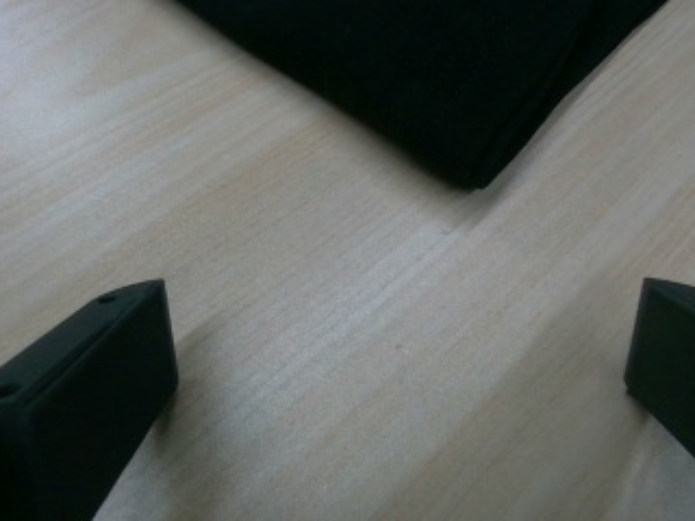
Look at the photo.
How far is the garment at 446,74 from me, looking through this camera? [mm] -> 144
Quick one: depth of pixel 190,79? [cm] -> 14.7
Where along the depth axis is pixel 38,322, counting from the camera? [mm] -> 111
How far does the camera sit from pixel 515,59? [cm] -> 14.7
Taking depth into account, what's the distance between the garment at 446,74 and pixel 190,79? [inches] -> 3.1
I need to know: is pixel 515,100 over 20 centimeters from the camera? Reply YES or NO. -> NO
